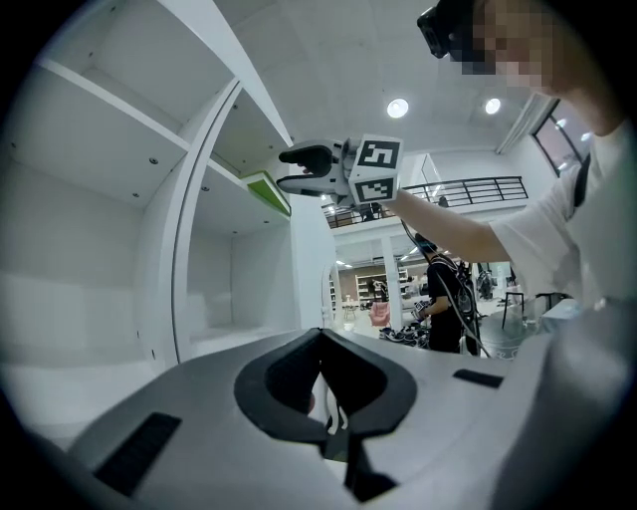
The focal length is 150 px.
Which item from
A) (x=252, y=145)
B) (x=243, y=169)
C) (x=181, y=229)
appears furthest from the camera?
(x=243, y=169)

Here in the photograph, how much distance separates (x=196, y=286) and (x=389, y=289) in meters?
3.803

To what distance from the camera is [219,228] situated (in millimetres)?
393

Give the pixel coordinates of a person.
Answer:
(443, 290)

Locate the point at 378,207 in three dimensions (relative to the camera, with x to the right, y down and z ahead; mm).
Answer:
(1784, -1426, 4213)

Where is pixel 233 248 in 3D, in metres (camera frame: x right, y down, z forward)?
(-0.290, -0.023, 0.469)

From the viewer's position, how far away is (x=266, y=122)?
0.355 metres

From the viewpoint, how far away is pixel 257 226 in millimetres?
414

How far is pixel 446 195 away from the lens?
352.0 centimetres

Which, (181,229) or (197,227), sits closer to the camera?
(181,229)

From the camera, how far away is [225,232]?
426 millimetres

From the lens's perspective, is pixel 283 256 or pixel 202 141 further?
pixel 283 256

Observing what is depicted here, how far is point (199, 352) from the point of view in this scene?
0.185 meters

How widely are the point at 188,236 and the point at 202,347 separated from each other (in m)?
0.206

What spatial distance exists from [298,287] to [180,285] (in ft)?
0.910

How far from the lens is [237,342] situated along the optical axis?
0.261 meters

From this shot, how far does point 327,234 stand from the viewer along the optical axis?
72.64 inches

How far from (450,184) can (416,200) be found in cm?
542.7
